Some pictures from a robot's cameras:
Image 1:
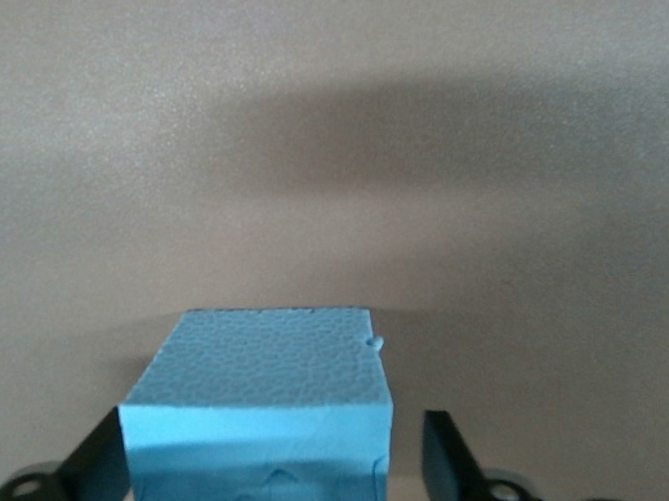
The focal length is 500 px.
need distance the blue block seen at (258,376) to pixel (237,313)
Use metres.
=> distance from the blue block seen at (258,376) to pixel (237,313) is roughly 0.040 metres
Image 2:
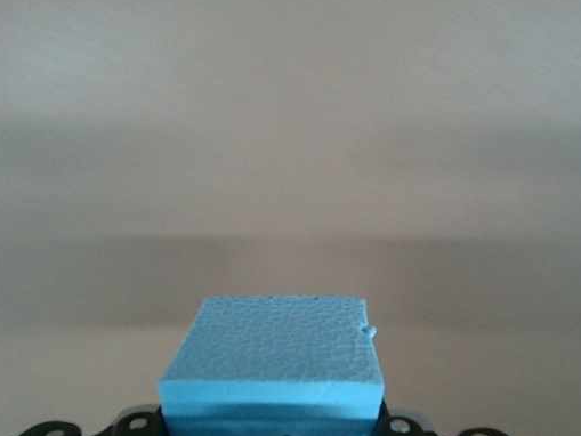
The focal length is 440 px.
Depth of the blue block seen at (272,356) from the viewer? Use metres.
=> The camera's distance to the blue block seen at (272,356) comes out to 0.123 metres.
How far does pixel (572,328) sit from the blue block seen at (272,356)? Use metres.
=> The distance from the blue block seen at (272,356) to pixel (572,328) is 0.269 metres.
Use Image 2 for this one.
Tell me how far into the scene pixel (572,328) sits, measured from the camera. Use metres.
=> Pixel (572,328) lies at roughly 0.296 metres from the camera.
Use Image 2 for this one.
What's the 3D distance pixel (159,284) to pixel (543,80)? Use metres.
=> The distance of pixel (159,284) from pixel (543,80) is about 0.279 metres.
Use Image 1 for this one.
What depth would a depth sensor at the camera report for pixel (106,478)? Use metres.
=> The distance between the lens and pixel (106,478) is 0.124 metres.
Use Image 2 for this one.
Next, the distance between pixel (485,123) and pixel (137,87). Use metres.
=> Pixel (485,123) and pixel (137,87) are 0.214 metres apart.
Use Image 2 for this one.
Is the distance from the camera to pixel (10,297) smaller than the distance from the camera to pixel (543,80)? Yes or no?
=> No
